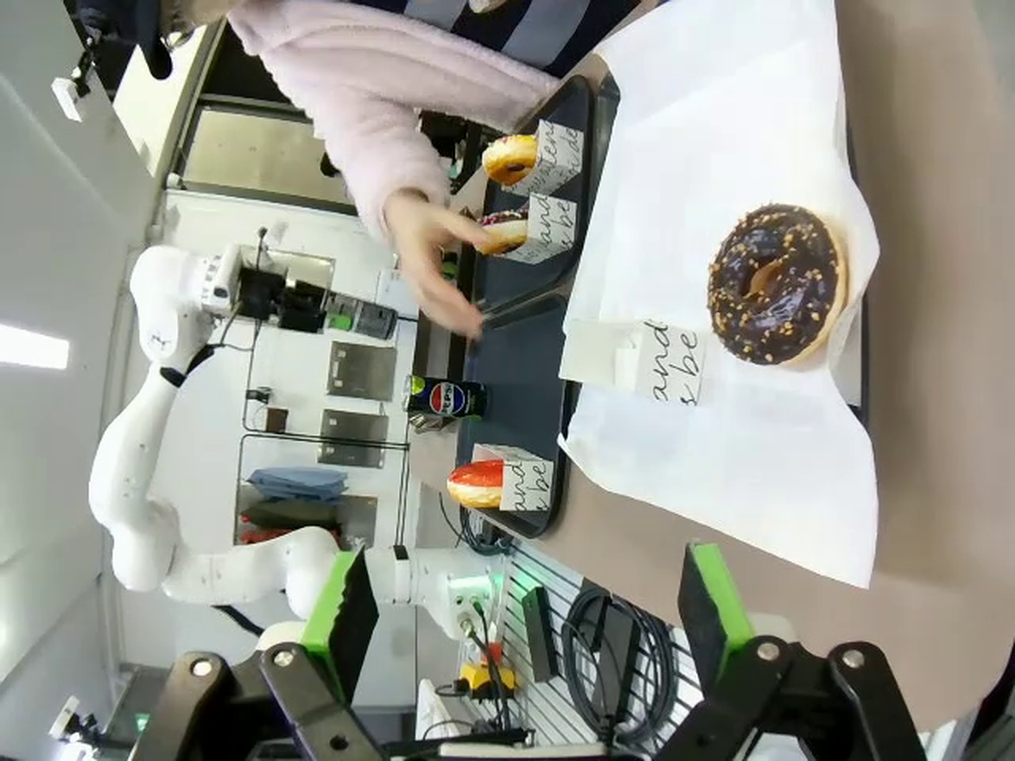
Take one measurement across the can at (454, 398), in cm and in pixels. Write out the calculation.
Real span: about 11.3 cm
Endpoints: (405, 393), (486, 402)
Span in pixels = sqrt((486 - 405)^2 + (402 - 393)^2) = 81 px
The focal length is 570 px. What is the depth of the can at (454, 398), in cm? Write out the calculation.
Depth = focal length * real span / span in pixels = 570 * 11.3 / 81 = 79.5 cm
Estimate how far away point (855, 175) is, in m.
0.278
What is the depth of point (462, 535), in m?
1.131
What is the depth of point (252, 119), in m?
2.961
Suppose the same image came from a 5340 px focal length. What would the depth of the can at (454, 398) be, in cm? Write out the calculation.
Depth = focal length * real span / span in pixels = 5340 * 11.3 / 81 = 745.0 cm
